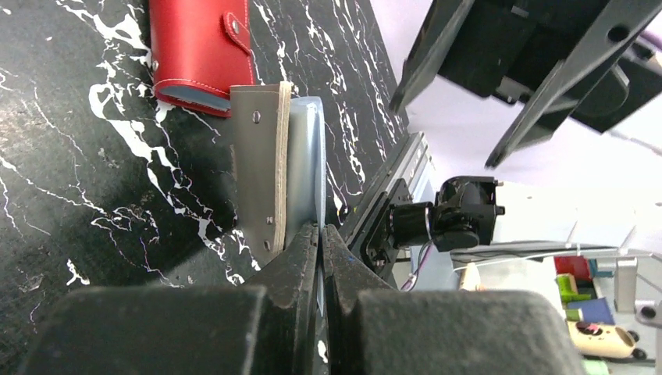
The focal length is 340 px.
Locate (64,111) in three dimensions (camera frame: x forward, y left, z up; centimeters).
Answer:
(17.7, 13.9, 4.2)

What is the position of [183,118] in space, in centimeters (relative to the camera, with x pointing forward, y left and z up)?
(23.8, 10.0, 5.1)

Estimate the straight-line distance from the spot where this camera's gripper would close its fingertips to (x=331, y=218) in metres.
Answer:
0.232

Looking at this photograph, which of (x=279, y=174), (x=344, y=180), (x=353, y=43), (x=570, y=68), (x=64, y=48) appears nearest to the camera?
(x=279, y=174)

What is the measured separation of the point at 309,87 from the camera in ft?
1.262

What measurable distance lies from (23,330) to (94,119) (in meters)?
0.111

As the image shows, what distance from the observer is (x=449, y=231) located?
0.422 m

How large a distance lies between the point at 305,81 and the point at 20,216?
0.944 ft

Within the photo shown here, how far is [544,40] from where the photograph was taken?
19.1 cm

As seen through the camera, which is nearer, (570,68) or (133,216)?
(570,68)

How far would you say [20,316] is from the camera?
151mm

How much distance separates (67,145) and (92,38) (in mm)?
67

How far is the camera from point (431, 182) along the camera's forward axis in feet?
2.388

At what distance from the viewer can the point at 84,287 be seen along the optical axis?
173 millimetres

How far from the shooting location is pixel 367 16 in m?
0.576

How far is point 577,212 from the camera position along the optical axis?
14.72 inches

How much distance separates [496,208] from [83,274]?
40.1 cm

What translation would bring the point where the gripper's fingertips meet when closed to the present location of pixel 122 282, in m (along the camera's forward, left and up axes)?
(0.039, 0.112, -0.034)

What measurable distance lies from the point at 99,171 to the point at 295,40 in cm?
26.1

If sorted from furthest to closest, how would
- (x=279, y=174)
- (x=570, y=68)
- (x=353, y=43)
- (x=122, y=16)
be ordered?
(x=353, y=43)
(x=122, y=16)
(x=570, y=68)
(x=279, y=174)

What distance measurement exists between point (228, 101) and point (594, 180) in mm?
682

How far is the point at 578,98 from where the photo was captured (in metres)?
0.187

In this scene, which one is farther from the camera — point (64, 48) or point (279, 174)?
point (64, 48)

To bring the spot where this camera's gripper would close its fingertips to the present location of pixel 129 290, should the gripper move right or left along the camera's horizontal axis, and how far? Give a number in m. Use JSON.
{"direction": "left", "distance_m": 0.017}

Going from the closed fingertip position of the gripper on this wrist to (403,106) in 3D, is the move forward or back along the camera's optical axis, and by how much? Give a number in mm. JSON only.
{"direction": "forward", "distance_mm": 30}

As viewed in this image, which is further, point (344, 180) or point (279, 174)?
point (344, 180)

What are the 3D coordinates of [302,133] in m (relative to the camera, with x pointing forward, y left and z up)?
(0.123, 0.008, 0.021)
